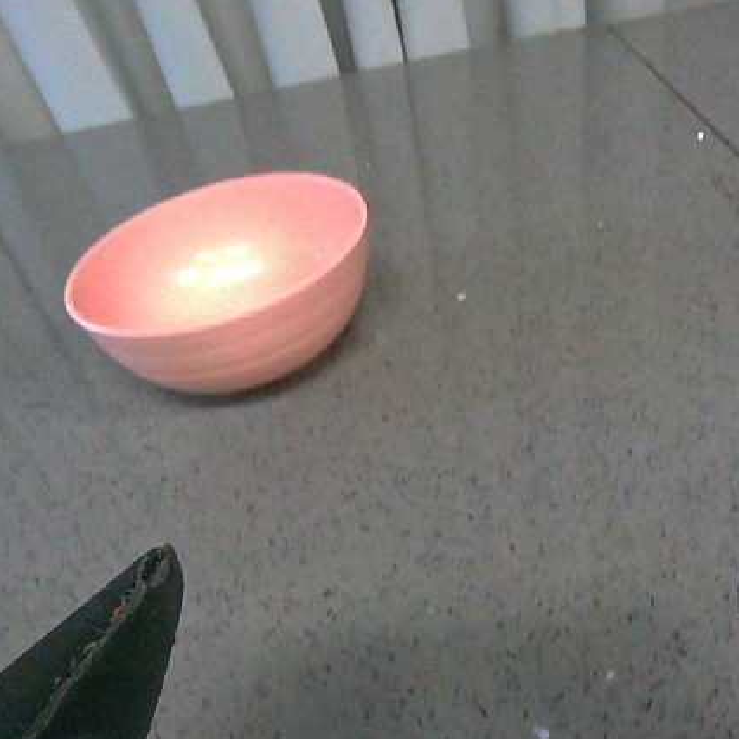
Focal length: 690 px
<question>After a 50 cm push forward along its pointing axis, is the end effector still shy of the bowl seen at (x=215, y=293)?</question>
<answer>No</answer>
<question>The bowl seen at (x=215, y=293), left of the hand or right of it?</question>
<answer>That's left.</answer>
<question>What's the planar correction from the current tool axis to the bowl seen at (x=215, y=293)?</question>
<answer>Go 9.7 cm left and 5.9 cm down.</answer>
